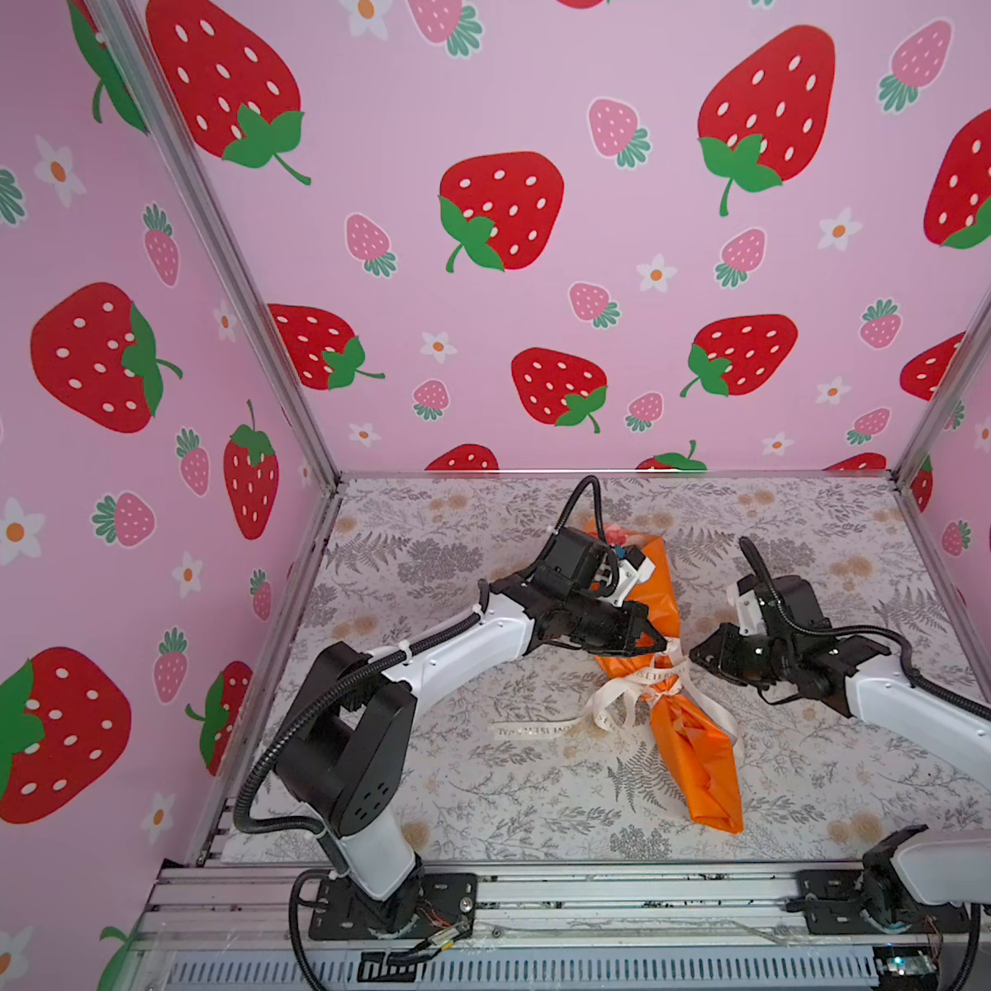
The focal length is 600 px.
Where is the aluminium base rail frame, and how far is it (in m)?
(209, 926), 0.743 m
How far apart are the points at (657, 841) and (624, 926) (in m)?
0.11
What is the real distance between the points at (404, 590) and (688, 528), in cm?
53.8
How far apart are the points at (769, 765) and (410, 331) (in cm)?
90.4
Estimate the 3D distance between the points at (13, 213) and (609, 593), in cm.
72.5
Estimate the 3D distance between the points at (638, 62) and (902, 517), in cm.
89.6
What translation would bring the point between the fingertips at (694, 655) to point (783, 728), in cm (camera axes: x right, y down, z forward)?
13.9, 11.6, 2.8
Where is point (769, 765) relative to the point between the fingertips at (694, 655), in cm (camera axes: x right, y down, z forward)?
10.7, 15.6, -0.9
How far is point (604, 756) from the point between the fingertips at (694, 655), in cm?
19.5
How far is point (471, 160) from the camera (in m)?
0.84
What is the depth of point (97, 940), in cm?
68.8
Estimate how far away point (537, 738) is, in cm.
88.9
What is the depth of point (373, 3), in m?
0.71
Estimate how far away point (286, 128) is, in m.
0.80
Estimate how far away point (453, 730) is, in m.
0.90
